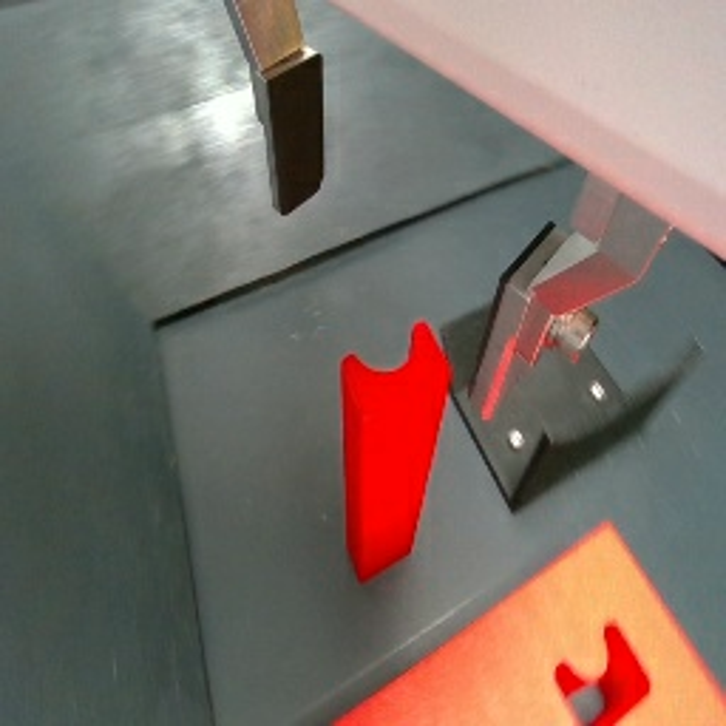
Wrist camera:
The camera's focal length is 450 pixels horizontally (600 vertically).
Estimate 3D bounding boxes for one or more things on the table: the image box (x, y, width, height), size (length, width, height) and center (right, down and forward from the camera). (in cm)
- red plastic block: [340, 323, 111, 258], [4.1, 2.3, 15.0], [1.1, 4.9, 22.9] cm

